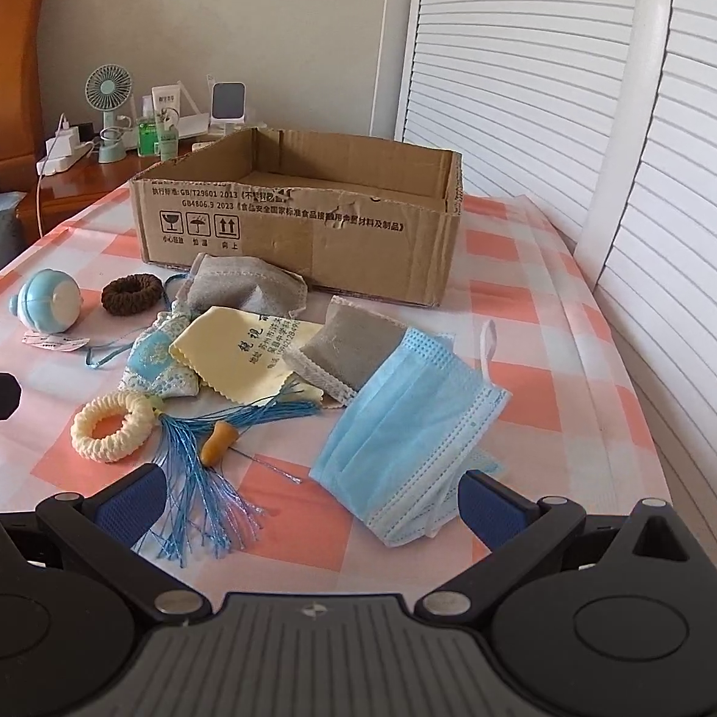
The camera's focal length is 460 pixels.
Of the two, the cardboard box at <361, 216> and the cream scrunchie at <121, 444>, the one nearest the camera is the cream scrunchie.
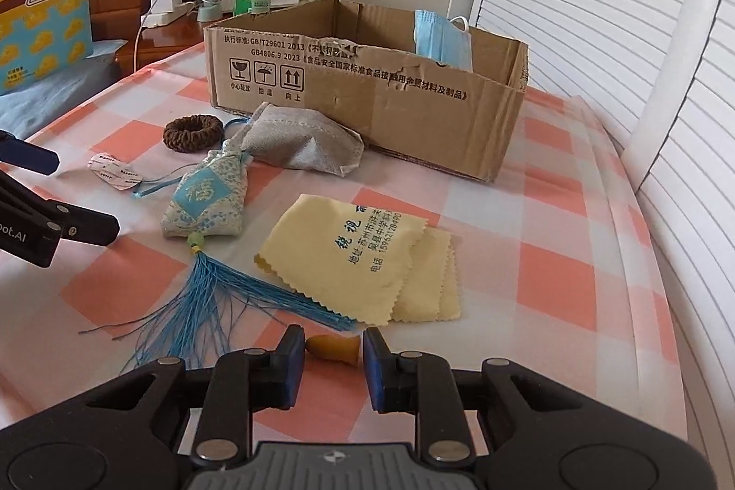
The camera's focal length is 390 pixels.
Of the two, the blue mask at <439, 41> and the brown cardboard box at <346, 60>, the one nearest the camera is the brown cardboard box.
